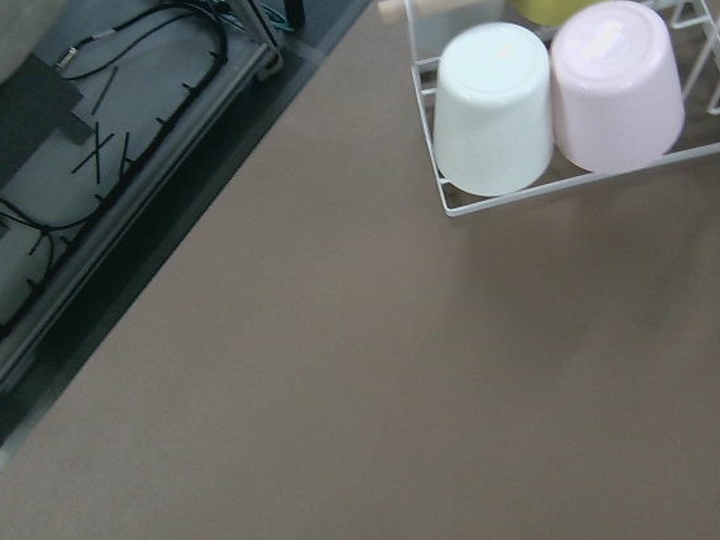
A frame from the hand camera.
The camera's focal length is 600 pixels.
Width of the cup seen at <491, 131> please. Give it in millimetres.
61 mm.
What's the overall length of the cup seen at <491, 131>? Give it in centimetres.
10.0 cm.
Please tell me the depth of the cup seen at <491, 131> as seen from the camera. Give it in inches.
12.6 in.
